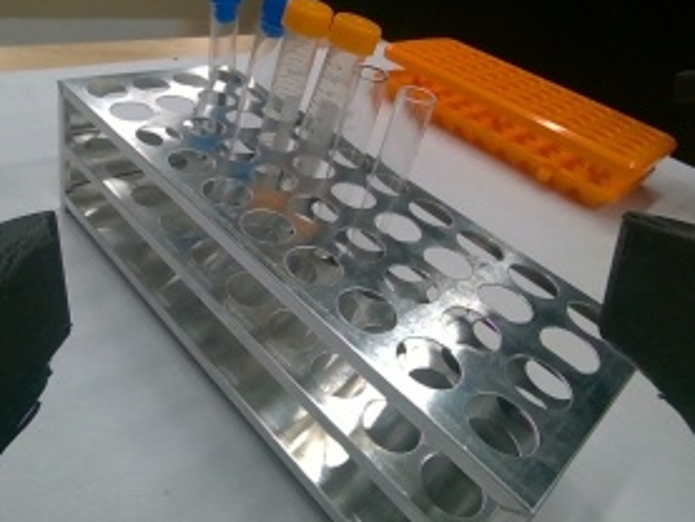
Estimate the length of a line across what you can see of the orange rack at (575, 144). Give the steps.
Physical size ≈ 21.3 cm
Edge pixels: (405, 68), (642, 176)
Size in the image = sqrt((642 - 405)^2 + (176 - 68)^2) = 260 px
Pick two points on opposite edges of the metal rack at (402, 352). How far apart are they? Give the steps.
Physical size ≈ 10.5 cm
Edge pixels: (233, 401), (376, 182)
Size in the image = sqrt((376 - 233)^2 + (401 - 182)^2) = 262 px
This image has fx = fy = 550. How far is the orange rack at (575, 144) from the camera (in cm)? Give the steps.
Depth = focal length * physical size / size in the image = 550 * 21.3 / 260 = 45.1 cm
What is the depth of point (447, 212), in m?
0.227
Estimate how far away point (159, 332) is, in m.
0.239
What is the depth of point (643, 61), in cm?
104.0
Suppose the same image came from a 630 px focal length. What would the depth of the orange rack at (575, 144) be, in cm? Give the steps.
Depth = focal length * physical size / size in the image = 630 * 21.3 / 260 = 51.6 cm
